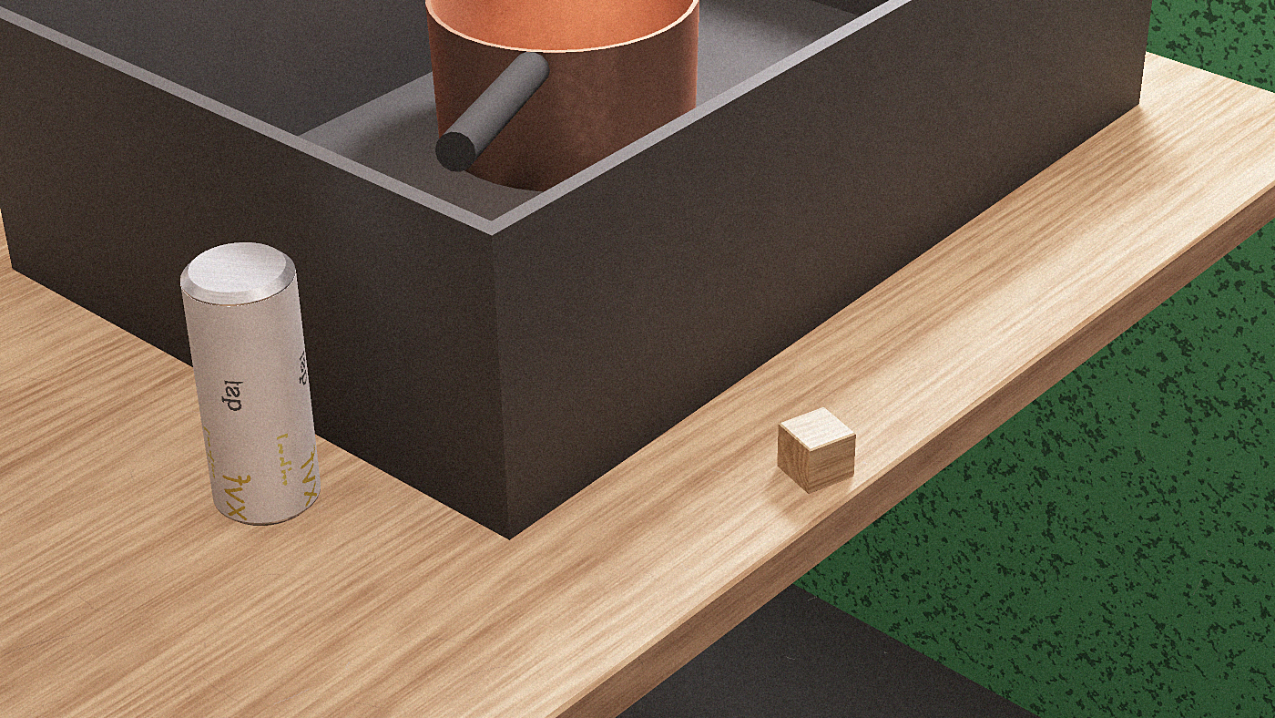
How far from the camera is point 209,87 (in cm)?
132.9

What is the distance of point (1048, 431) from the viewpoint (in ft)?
6.063

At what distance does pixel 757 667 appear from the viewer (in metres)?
2.068

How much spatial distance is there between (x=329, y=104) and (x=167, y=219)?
0.297m

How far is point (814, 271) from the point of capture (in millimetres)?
1186

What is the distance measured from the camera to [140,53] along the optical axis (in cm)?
127.9

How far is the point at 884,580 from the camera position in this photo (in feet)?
6.804

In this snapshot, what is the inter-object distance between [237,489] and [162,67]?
352 millimetres

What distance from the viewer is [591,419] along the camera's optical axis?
1071 millimetres

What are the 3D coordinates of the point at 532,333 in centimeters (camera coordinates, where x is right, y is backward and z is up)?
(-4.9, -100.9, 1.2)

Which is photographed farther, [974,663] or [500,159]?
[974,663]

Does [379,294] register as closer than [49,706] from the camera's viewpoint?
No

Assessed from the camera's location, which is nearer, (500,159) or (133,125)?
(133,125)

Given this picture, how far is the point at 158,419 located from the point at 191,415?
1.7 cm

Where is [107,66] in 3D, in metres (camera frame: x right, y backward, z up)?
(-0.270, -1.110, 0.149)

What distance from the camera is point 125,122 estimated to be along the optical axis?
1.122m

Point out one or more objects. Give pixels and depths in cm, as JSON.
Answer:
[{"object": "can", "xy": [251, 382], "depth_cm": 101.5}]

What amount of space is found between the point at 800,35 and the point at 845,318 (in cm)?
36.4
